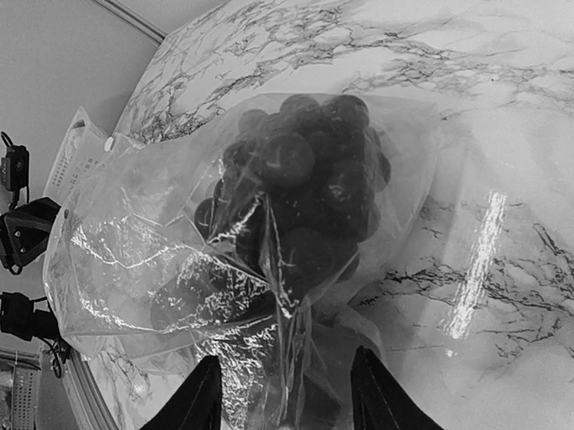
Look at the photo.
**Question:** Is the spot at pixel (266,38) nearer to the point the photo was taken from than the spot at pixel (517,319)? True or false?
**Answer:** false

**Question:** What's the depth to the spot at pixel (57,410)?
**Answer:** 46.7 cm

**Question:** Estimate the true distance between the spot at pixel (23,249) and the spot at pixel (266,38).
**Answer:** 39.6 cm

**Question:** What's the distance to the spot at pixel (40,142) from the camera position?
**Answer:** 61.0 cm

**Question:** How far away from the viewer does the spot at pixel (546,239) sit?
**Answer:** 11.8 cm

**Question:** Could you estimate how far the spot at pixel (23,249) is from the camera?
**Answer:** 28.0 cm

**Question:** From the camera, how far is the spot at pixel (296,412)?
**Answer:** 10.5 cm

